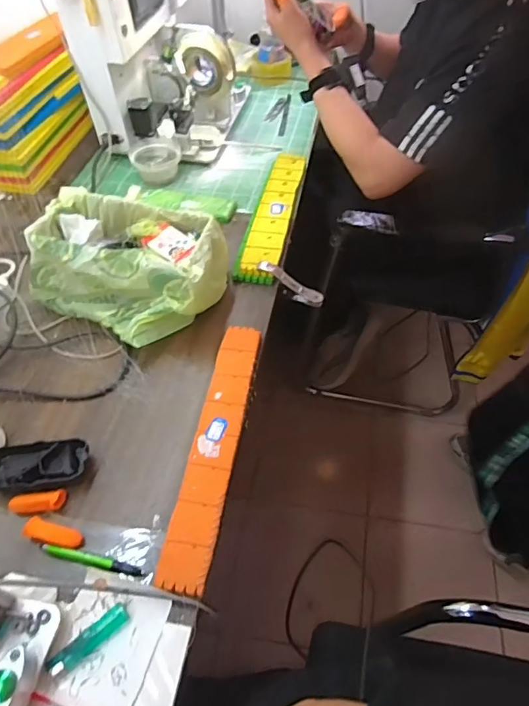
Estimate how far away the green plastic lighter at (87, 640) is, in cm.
46.0
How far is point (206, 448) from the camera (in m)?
0.581
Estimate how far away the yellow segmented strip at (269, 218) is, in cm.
88.1
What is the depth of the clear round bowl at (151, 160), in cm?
97.3
